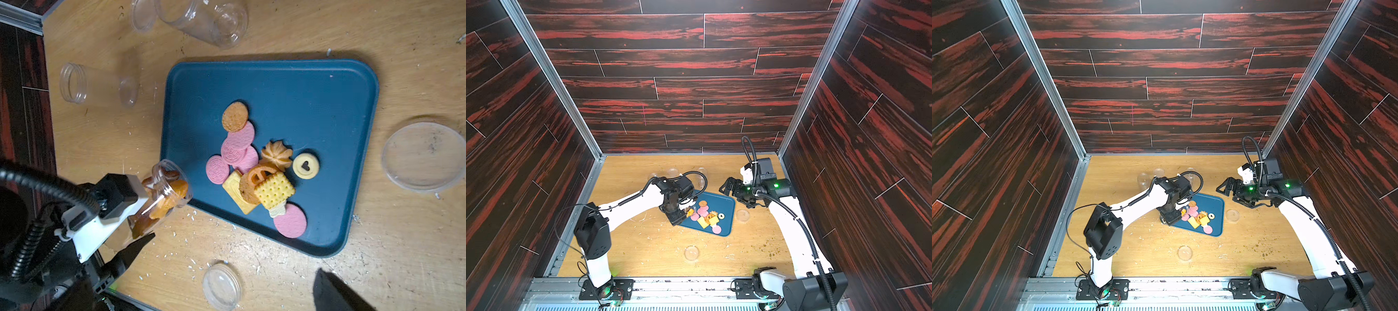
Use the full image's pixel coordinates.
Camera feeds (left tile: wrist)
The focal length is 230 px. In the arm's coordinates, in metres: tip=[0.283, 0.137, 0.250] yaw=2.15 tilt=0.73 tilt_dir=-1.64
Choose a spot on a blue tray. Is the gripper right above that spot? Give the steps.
Blue tray: at (315, 99)
Where the gripper would land: (314, 190)
Offset right in the picture ≈ 0.000 m
Offset up in the picture ≈ 0.105 m
Picture right, in the arm's axes = (cos(yaw), sin(yaw)) = (cos(2.15), sin(2.15)) = (-0.547, 0.837)
Picture up, in the arm's axes = (-sin(yaw), cos(yaw)) = (-0.837, -0.547)
Move = offset right * picture right + offset up * picture up = 0.000 * (-0.547, 0.837) + 0.105 * (-0.837, -0.547) = (-0.088, -0.057) m
Goal = tip + move = (0.283, 0.137) + (-0.088, -0.057) = (0.195, 0.080) m
Length of the move = sqrt((-0.088)^2 + (-0.057)^2) = 0.105 m
Lined up (within 0.02 m)? 0.105 >= 0.02, so no
